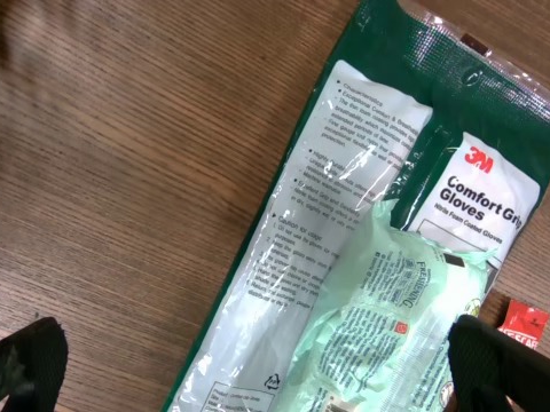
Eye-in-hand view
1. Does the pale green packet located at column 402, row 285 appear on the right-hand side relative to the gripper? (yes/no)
Yes.
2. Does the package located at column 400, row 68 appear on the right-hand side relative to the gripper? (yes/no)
Yes.
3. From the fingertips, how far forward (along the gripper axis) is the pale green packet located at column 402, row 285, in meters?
Roughly 0.051 meters.
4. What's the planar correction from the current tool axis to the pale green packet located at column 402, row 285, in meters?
Right 0.058 meters; down 0.023 meters.
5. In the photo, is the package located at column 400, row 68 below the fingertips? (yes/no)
No.
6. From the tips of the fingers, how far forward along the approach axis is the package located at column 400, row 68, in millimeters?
Roughly 120 millimeters.
